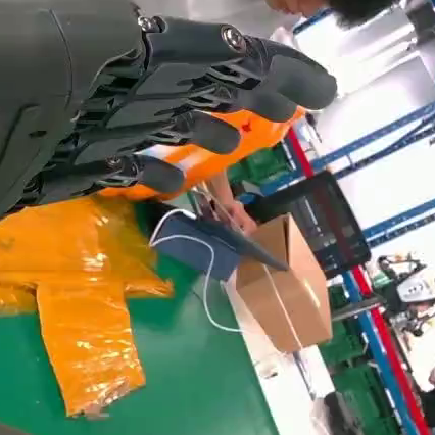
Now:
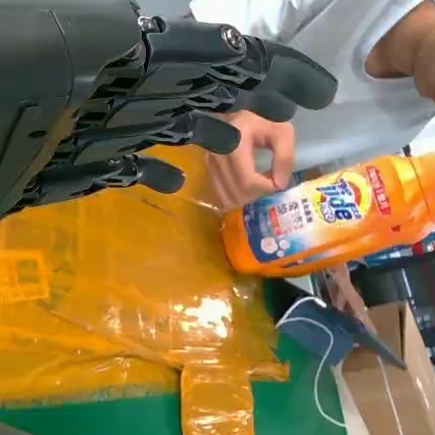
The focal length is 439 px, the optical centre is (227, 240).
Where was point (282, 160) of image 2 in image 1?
hidden
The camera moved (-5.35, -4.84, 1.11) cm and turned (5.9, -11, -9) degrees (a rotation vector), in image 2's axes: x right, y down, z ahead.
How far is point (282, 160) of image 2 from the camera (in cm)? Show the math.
Match in image 1: hidden, so can't triangulate
Estimated depth: about 40.9 cm
